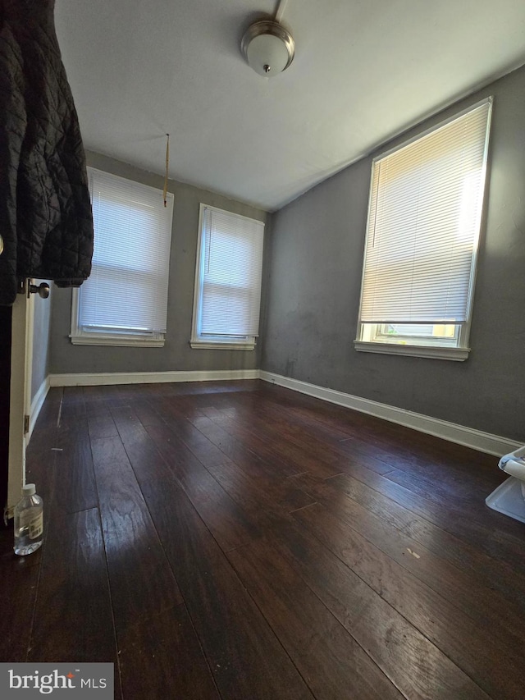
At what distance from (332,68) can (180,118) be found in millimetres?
1219

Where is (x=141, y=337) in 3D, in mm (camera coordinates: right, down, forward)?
(-1383, -141, 3203)

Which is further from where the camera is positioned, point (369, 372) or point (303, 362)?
point (303, 362)

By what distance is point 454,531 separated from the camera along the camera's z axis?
1030mm

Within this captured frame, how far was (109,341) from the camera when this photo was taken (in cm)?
302

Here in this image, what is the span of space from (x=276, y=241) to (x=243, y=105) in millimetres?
1806

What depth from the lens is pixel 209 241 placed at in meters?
3.47

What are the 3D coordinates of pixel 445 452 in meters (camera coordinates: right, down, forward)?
(1.16, 0.65, 1.77)

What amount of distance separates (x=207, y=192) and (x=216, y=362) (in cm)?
213

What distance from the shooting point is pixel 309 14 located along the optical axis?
149 centimetres

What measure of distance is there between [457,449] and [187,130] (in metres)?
3.23

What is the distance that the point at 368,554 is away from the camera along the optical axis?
89cm

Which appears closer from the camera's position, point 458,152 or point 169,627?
point 169,627

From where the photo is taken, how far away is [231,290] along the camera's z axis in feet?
12.1

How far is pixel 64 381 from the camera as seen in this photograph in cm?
281

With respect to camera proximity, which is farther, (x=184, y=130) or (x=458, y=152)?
(x=184, y=130)

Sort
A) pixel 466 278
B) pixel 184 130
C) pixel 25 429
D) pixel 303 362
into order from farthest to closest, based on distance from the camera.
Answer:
pixel 303 362 → pixel 184 130 → pixel 466 278 → pixel 25 429

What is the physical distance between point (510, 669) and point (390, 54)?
105 inches

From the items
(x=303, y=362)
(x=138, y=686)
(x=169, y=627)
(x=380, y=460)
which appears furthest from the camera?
(x=303, y=362)

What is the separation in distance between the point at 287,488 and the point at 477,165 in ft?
7.76

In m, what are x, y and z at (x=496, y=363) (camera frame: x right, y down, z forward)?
(1.48, 0.09, 1.77)

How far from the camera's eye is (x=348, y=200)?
9.26 feet

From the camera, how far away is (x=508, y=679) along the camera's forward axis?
57 cm
